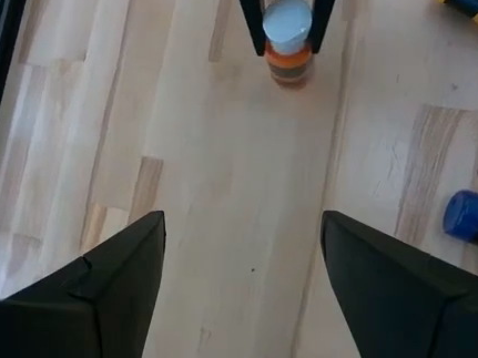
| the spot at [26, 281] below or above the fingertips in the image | Below. |
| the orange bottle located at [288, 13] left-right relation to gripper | Right. |
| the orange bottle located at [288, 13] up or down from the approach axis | Up. |
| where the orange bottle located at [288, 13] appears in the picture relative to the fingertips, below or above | Above. |
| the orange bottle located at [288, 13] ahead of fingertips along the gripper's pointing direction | 112 millimetres. |
